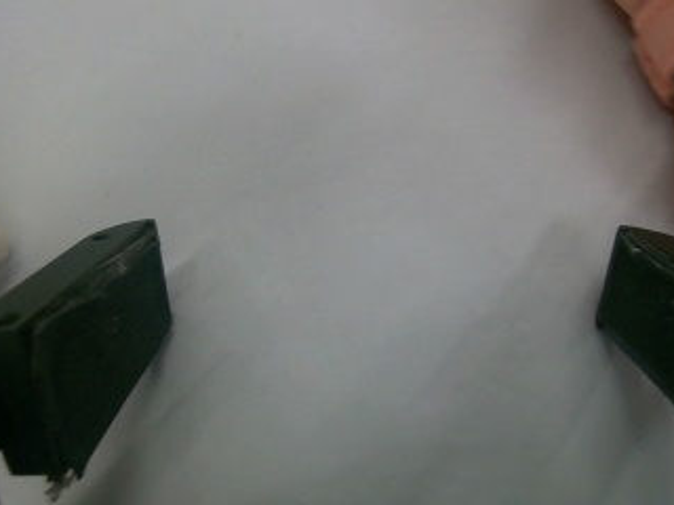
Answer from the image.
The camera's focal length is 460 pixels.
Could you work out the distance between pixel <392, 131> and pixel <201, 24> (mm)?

Straight line: 59 millimetres.

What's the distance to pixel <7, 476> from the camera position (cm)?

Somewhere near 8 centimetres.

